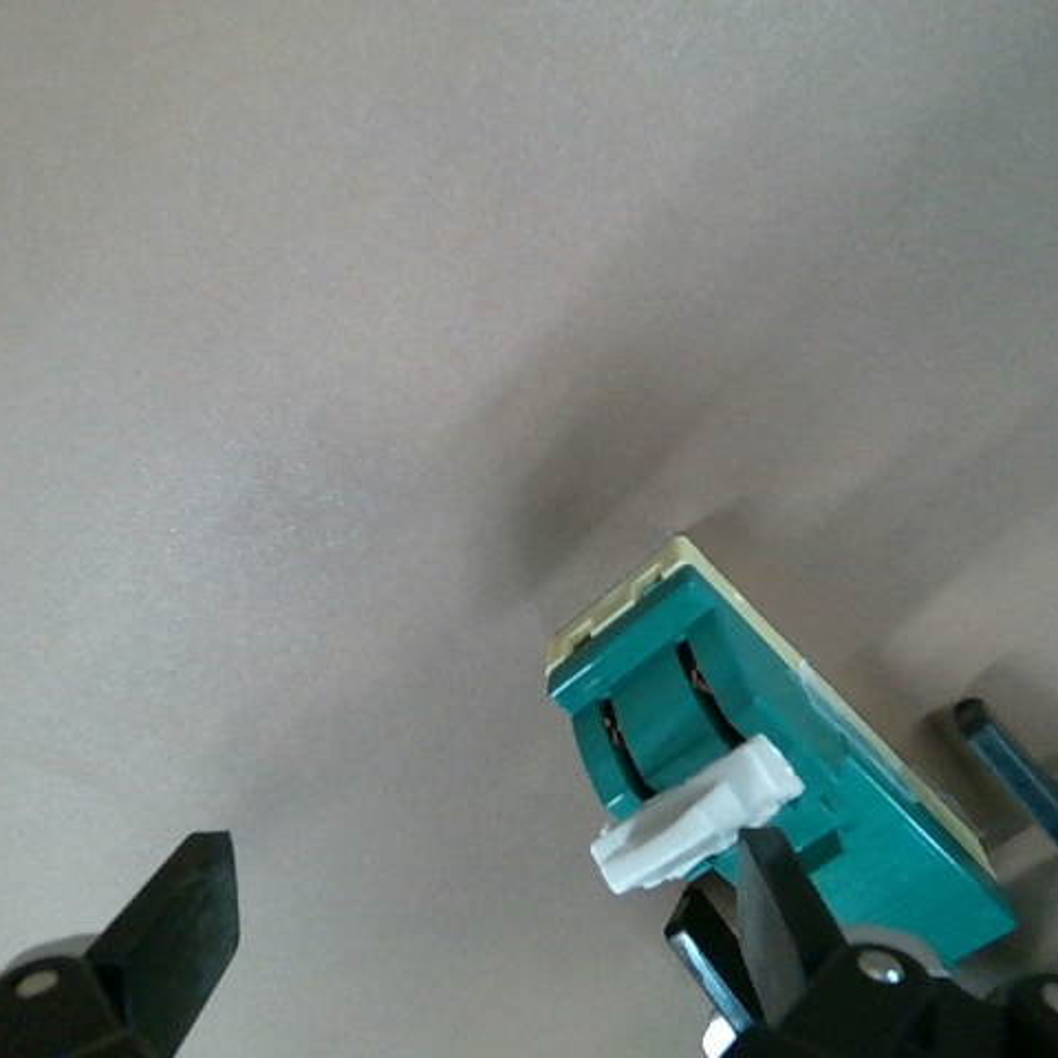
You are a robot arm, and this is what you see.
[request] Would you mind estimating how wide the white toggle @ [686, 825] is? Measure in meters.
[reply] Something like 0.014 m.
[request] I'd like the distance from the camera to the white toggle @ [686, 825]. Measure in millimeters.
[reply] About 161 mm.
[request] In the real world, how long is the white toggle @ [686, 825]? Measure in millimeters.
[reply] Maybe 43 mm.
